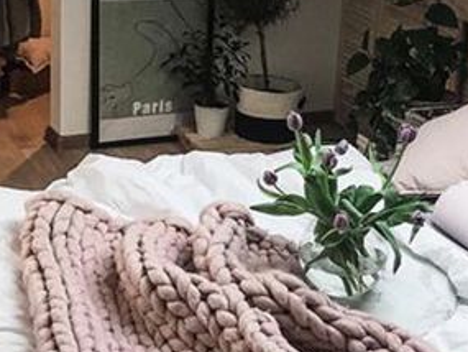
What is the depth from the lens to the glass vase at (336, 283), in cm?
243.8
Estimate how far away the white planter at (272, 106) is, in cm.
480.1
